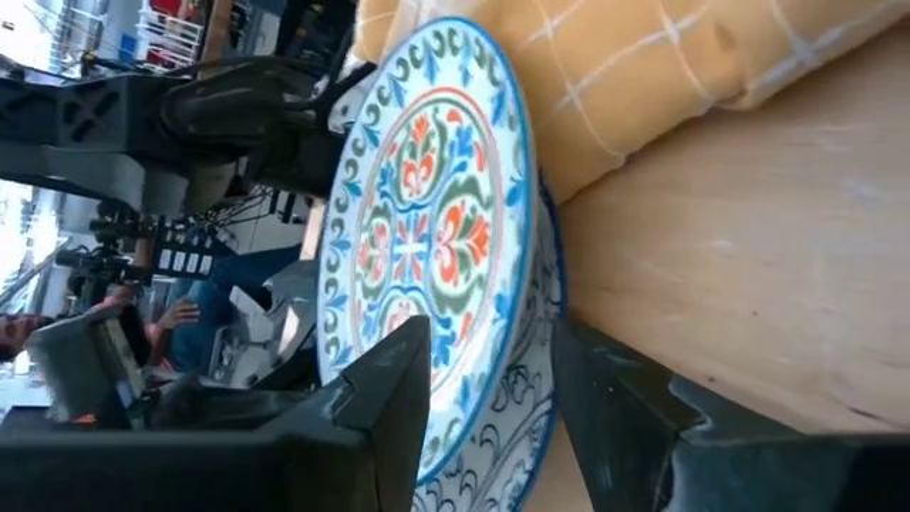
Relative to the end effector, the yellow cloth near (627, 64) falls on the right.
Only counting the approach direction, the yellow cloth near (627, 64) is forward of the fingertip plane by 5.8 centimeters.
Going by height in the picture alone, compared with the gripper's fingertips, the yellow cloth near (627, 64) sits higher.
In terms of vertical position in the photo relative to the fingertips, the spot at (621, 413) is further down.
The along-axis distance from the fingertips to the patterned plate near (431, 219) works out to 10.9 centimeters.
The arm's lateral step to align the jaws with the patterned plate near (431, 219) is 2.1 centimeters to the left.
